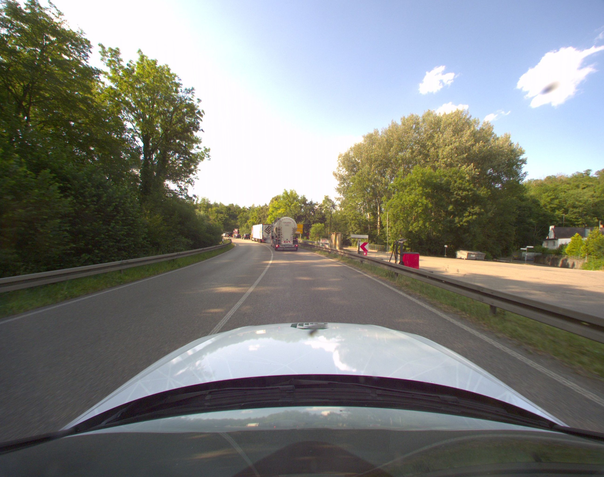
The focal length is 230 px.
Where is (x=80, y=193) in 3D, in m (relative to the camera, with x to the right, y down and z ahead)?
(-8.77, -1.66, 8.76)

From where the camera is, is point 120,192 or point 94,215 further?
point 120,192

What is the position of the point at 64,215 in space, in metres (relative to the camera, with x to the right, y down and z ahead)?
(-8.10, -0.72, 7.57)

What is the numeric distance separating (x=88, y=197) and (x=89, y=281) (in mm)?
4015

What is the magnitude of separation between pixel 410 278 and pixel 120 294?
9.07m

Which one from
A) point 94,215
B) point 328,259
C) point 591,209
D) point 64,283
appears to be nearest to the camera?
point 64,283

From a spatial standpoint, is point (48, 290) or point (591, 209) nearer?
point (48, 290)

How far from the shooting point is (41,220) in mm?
6843

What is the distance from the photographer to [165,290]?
6695 mm

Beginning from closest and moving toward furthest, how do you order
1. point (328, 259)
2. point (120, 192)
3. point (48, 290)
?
point (48, 290), point (120, 192), point (328, 259)

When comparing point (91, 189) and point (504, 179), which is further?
point (504, 179)

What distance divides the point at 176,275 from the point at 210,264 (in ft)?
11.9

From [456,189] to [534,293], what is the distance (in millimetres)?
32245

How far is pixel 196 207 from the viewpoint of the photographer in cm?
2405

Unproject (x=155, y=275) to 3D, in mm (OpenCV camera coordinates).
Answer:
(-6272, 1568, 9427)

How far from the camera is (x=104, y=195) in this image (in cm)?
951

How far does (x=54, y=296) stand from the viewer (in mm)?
5802

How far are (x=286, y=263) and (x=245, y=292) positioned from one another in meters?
6.74

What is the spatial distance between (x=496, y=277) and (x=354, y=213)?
114ft

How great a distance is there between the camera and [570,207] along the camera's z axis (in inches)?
3073

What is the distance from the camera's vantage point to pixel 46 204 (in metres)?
7.09

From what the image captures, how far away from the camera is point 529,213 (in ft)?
245

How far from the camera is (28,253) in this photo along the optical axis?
22.4 ft
